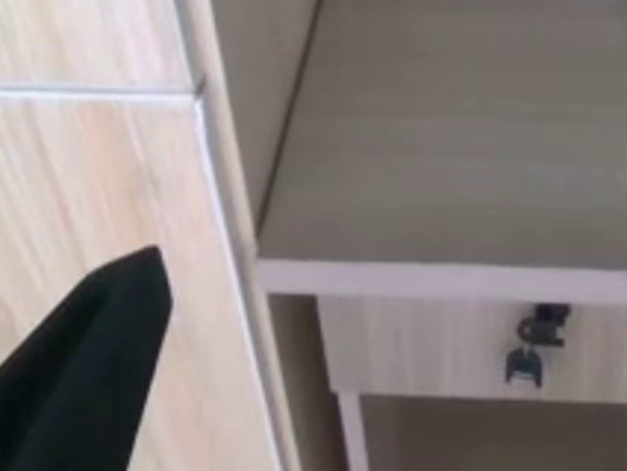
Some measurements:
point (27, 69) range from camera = 45.9 cm.
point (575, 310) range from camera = 52.4 cm.
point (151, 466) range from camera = 67.3 cm.
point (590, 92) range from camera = 59.5 cm.
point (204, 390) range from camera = 60.5 cm.
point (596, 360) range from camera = 55.5 cm.
